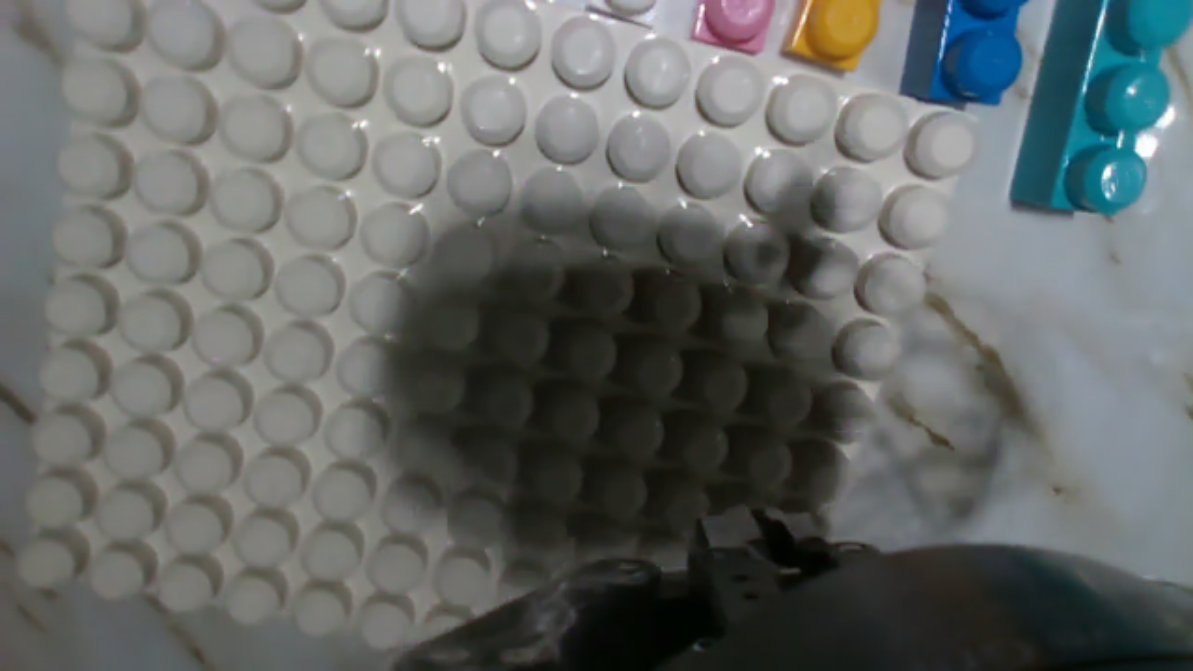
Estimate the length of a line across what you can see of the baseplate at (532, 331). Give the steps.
Real size ≈ 37.6 cm
Edges: (52, 290), (893, 362)
Size in pixels = √((893 − 52)² + (362 − 290)²) = 844 px
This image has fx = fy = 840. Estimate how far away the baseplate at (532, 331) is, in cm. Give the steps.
Distance = focal length × real size ÷ size in pixels = 840 × 37.6 ÷ 844 = 37.4 cm
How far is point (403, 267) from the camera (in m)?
0.377
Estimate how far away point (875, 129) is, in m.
0.361
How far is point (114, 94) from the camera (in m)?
0.344
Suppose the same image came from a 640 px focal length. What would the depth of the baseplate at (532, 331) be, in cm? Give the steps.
Distance = focal length × real size ÷ size in pixels = 640 × 37.6 ÷ 844 = 28.5 cm
